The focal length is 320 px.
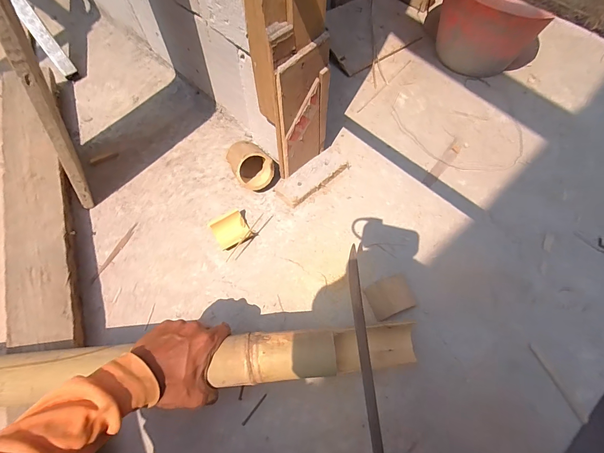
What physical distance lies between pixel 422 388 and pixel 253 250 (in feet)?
1.177

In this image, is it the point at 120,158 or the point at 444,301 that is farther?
the point at 120,158

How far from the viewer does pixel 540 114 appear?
2.483 ft

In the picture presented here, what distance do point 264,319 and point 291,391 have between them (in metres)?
0.120

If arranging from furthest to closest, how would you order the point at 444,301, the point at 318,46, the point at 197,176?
the point at 197,176, the point at 444,301, the point at 318,46

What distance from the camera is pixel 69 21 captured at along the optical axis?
89.3cm

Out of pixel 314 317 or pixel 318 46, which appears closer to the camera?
pixel 318 46

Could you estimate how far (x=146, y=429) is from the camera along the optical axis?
472 mm

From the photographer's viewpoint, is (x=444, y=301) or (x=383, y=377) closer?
(x=383, y=377)

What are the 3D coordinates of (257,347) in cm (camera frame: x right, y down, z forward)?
(-5.5, 15.1, 40.1)

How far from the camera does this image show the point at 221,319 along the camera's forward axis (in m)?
0.550

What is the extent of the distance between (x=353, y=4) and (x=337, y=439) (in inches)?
38.33

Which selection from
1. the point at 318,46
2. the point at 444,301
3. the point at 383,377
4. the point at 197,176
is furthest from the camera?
the point at 197,176

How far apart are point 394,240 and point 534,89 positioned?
569 millimetres

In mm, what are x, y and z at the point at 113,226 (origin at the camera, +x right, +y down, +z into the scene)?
(-363, 0, 618)

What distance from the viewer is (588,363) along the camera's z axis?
504 mm

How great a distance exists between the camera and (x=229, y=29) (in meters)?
0.476

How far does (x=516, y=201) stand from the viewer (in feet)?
2.096

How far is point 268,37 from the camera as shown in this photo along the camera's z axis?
38.4cm

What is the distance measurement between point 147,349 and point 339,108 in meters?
0.622

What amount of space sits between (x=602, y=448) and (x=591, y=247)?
33.3 centimetres

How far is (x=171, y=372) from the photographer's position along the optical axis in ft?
1.185

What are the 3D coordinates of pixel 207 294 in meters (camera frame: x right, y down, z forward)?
(-0.167, 0.120, 0.565)
